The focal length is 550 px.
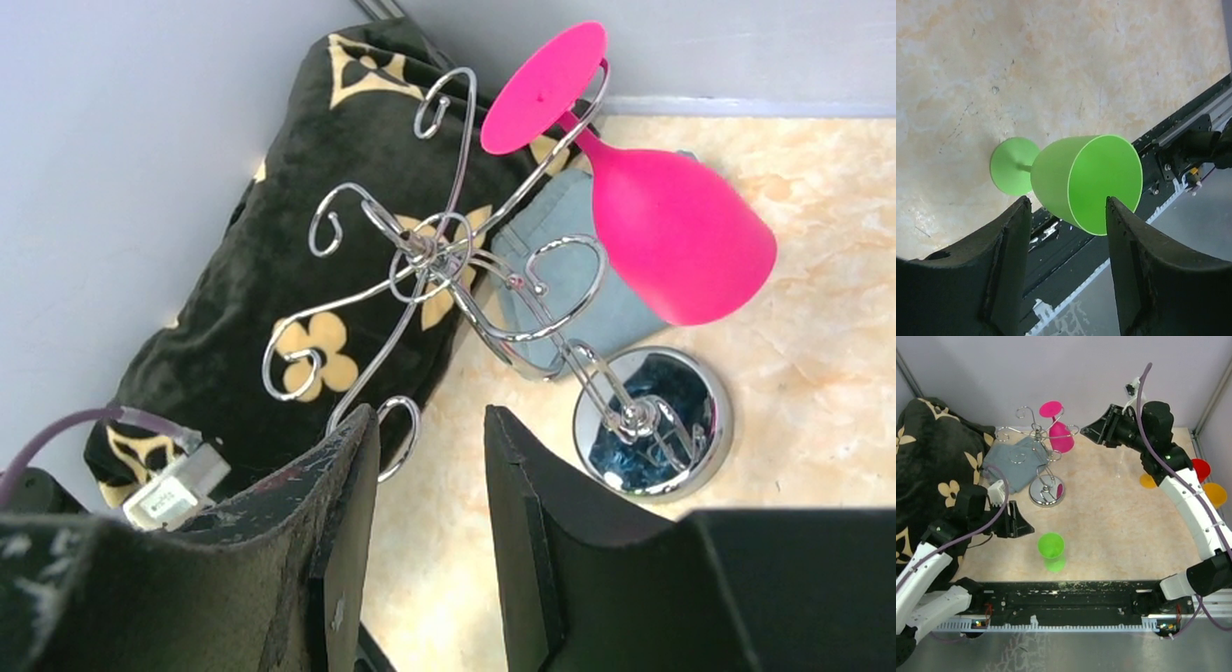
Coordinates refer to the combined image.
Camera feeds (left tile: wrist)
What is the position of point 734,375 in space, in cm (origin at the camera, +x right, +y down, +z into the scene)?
(25.4, 3.1, 48.3)

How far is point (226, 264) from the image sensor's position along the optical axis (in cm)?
65.3

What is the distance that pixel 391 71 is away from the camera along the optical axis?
25.48 inches

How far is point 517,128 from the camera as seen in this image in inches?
10.26

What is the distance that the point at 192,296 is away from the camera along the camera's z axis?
690mm

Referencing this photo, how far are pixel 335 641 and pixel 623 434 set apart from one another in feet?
1.495

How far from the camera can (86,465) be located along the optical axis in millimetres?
720

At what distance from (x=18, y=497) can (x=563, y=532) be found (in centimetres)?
38.6

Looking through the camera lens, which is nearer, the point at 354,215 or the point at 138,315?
the point at 354,215

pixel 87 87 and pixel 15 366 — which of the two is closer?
pixel 87 87

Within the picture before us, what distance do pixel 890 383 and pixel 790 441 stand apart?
0.081 meters

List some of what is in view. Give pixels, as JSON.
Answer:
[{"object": "pink glass", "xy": [678, 231]}]

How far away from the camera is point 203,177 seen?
0.705 meters

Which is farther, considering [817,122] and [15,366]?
[15,366]

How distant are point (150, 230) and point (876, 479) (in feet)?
2.572

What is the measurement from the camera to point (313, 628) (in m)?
0.071

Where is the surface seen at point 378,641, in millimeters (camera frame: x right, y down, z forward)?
(-79, 343, 620)

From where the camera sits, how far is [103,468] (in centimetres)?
68.7
